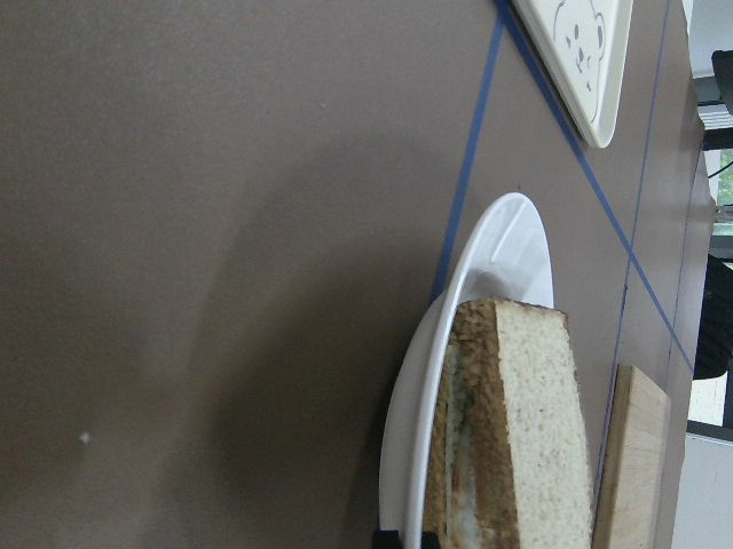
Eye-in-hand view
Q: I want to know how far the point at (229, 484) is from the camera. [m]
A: 0.163
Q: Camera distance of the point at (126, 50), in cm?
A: 13.0
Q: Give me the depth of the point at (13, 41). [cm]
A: 11.1
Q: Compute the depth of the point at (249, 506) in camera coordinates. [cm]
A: 16.9
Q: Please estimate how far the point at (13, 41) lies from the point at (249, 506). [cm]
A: 14.0
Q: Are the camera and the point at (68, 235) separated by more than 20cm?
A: no
